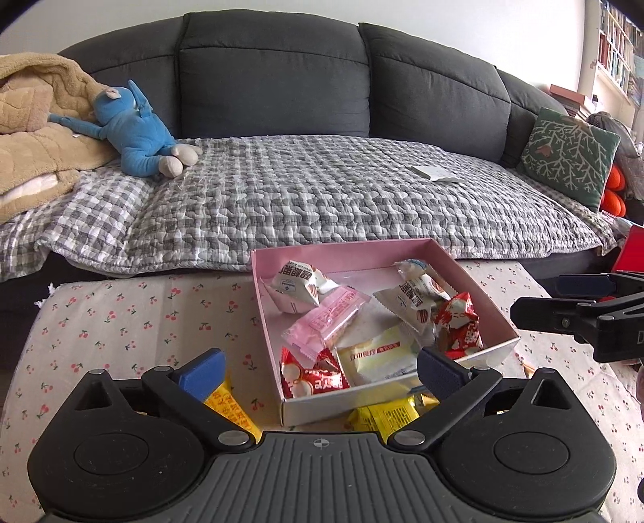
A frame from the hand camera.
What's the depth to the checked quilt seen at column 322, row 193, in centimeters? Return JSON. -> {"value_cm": 44.8}
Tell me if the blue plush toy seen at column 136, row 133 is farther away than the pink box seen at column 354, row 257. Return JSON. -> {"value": true}
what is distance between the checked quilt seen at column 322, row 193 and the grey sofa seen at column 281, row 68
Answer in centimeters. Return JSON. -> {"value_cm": 52.9}
